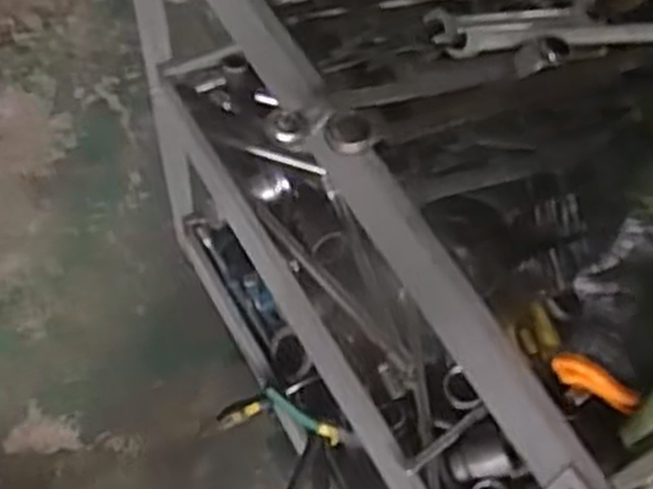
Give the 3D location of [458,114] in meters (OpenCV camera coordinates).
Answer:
(0.094, -0.093, 0.644)

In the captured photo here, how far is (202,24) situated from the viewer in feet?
5.416

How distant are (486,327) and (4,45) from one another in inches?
49.32

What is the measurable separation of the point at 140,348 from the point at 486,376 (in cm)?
86.8

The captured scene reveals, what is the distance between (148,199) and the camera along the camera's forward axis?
143.6cm

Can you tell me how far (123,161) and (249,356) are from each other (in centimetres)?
44.8

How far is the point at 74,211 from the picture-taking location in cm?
143.5

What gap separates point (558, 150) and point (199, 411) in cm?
77.1

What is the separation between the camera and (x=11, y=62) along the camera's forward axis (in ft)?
5.020

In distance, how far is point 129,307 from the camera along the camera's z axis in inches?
53.55

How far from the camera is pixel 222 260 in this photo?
124.9 cm

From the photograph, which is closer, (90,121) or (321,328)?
(321,328)

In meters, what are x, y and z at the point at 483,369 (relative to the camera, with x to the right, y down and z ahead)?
(0.095, 0.076, 0.544)

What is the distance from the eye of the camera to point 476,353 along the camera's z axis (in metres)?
0.546

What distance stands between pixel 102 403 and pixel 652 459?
0.950 m

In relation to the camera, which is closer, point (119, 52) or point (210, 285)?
point (210, 285)

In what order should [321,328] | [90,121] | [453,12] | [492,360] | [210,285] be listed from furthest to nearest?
[90,121] → [210,285] → [321,328] → [453,12] → [492,360]

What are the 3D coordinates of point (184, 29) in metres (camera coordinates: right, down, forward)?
(-0.257, -0.389, 1.650)

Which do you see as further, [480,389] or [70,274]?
[70,274]

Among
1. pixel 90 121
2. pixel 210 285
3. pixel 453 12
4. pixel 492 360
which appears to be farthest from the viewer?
pixel 90 121

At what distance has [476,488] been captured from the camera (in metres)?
0.845

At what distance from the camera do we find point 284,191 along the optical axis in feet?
3.173

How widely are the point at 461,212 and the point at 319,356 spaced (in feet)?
1.140
